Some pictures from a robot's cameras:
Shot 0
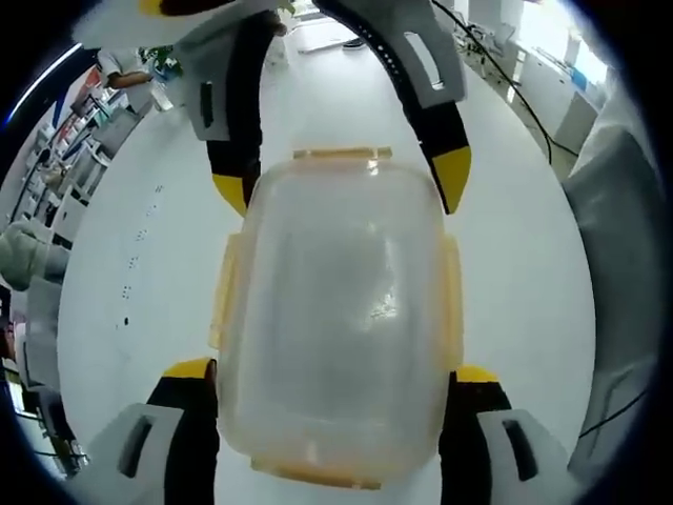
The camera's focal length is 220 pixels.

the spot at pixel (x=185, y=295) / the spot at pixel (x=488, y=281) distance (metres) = 0.282
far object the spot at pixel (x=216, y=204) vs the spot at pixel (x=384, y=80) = spot at pixel (x=384, y=80)
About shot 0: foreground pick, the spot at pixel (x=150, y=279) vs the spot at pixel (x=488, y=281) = spot at pixel (x=488, y=281)
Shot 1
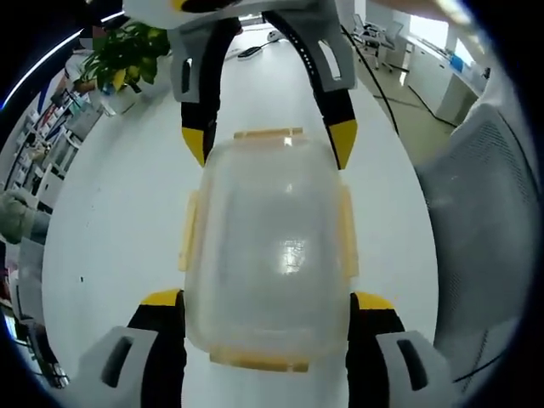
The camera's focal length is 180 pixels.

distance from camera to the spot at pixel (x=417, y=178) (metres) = 0.192
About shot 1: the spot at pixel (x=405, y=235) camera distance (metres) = 0.165
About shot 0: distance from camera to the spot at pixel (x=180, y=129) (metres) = 0.342
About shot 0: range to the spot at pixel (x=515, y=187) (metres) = 0.178
